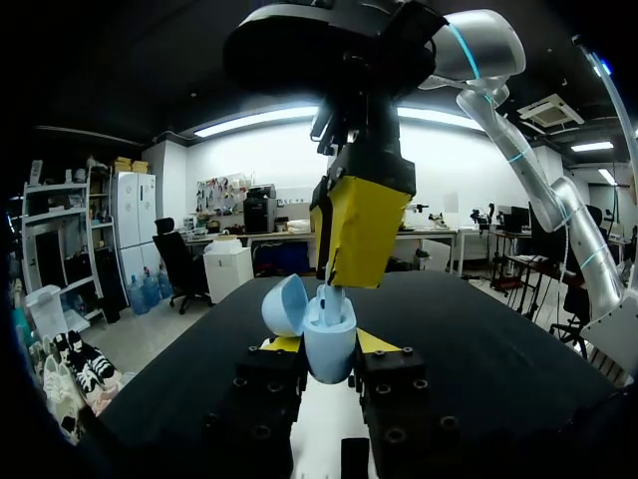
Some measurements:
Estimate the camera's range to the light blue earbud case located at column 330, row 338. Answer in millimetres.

84 millimetres.

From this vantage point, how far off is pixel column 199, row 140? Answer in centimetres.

293.7 centimetres.

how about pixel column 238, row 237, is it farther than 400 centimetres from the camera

No.

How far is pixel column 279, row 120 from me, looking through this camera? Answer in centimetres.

288.4 centimetres.

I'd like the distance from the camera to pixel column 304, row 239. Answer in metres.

3.014 metres.

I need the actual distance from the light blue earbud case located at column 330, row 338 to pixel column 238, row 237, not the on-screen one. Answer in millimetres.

2754 millimetres.

